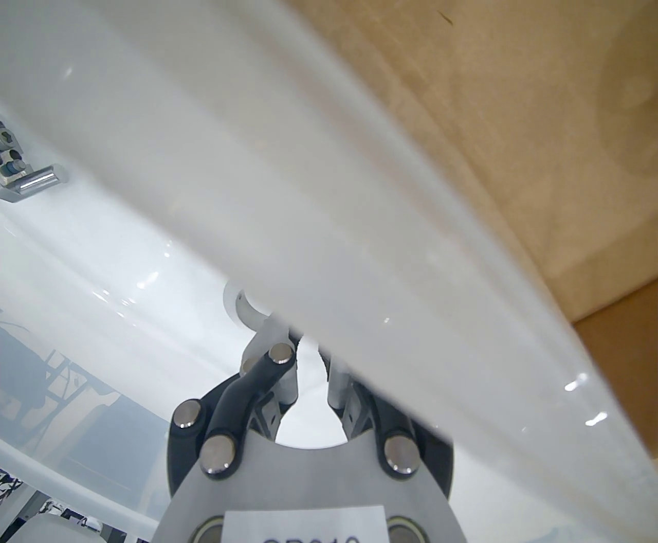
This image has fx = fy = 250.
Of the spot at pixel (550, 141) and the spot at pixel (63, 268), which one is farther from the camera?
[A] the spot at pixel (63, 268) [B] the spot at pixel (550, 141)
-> [A]
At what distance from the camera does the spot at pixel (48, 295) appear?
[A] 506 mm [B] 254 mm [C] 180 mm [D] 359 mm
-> [C]
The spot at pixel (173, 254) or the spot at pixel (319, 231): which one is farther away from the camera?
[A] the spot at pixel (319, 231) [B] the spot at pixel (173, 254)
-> [B]
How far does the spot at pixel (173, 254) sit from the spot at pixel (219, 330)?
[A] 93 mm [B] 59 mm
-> [B]
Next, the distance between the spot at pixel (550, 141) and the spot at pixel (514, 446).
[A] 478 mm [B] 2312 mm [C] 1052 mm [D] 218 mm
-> [D]
